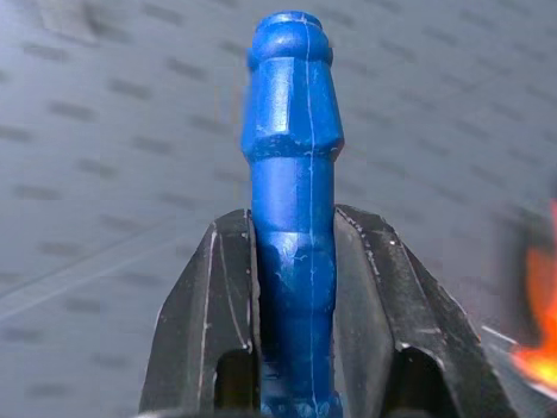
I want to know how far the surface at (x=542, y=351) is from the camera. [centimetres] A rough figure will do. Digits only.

22

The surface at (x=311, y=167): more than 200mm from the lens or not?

No

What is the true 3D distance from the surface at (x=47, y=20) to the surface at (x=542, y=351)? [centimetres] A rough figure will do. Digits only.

25

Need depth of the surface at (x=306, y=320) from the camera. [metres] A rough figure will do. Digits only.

0.09

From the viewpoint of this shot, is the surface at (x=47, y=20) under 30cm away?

Yes

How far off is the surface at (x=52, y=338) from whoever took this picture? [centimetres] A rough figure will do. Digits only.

18

